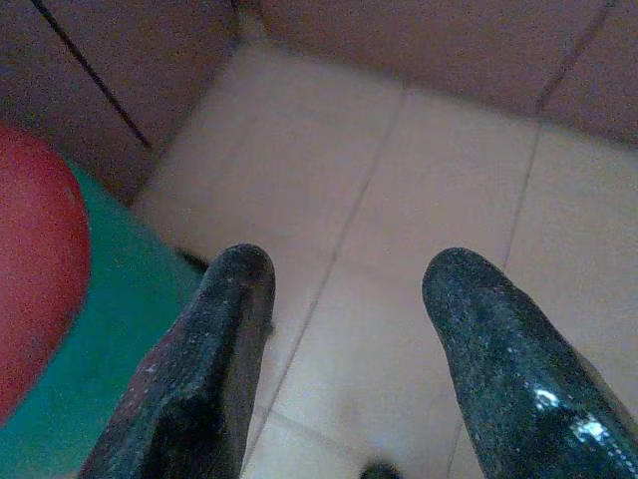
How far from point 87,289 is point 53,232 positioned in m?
0.04

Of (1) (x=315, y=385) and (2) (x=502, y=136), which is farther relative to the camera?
(2) (x=502, y=136)

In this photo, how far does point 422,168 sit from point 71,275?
0.68m

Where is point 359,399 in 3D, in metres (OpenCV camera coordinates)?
(0.061, 0.267, 0.655)

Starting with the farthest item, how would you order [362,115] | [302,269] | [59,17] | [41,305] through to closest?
1. [362,115]
2. [302,269]
3. [59,17]
4. [41,305]

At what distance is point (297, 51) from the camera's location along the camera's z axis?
92.0 cm

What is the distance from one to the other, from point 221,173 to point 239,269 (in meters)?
0.81

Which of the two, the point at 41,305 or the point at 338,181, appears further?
the point at 338,181

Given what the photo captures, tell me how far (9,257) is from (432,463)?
615mm

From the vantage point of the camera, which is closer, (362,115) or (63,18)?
(63,18)

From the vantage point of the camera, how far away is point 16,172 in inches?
10.81

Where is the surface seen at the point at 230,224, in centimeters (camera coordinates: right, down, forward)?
(-18.8, -2.7, 82.3)

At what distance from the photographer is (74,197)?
0.937 feet

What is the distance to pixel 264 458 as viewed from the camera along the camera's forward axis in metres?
0.64

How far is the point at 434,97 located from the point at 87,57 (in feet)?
2.11

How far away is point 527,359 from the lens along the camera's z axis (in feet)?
0.20

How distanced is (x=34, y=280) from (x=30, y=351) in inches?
1.66

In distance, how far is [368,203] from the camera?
79.5 centimetres

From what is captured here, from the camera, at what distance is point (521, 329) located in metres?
0.07

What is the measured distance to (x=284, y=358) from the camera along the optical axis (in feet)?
2.28

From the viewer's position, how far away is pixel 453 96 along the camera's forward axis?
33.51 inches

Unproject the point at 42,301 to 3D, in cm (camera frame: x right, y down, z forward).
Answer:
(-17.2, 4.0, 24.3)

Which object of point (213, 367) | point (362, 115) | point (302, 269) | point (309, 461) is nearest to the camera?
point (213, 367)
